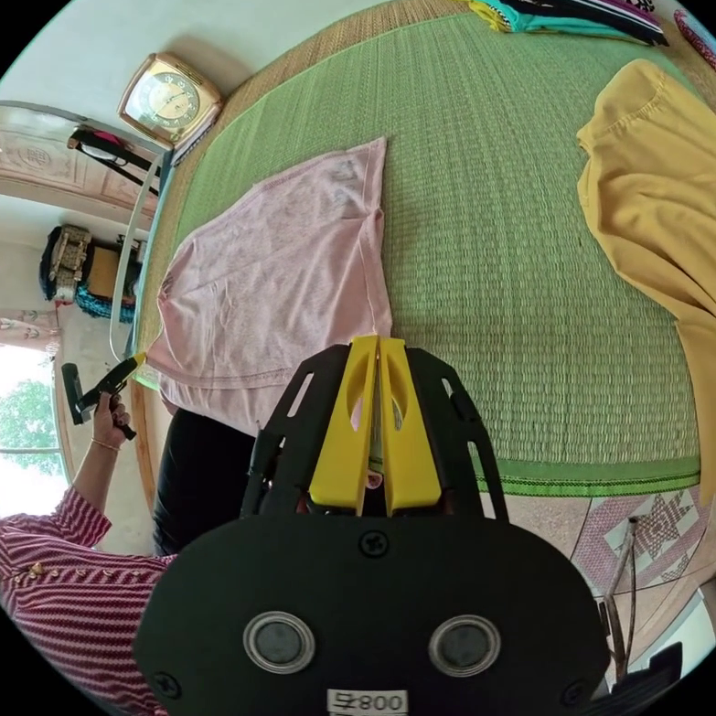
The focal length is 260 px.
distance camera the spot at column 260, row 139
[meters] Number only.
0.407
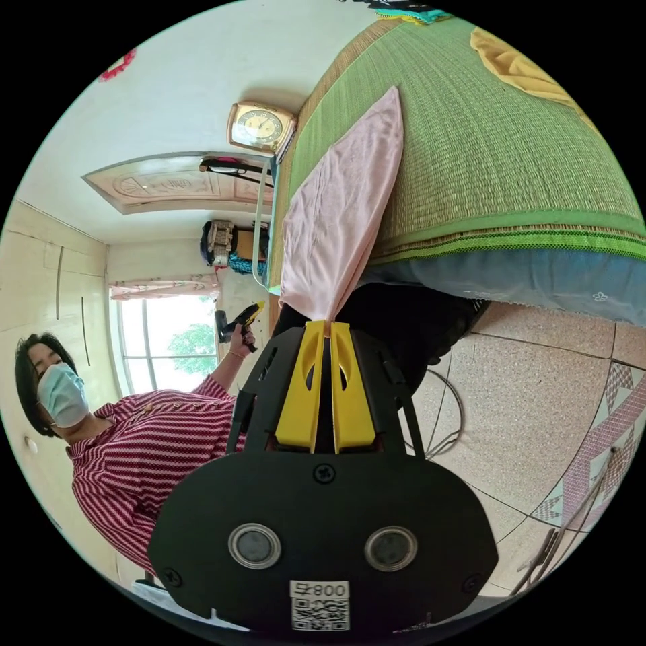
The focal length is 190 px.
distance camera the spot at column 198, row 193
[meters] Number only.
1.419
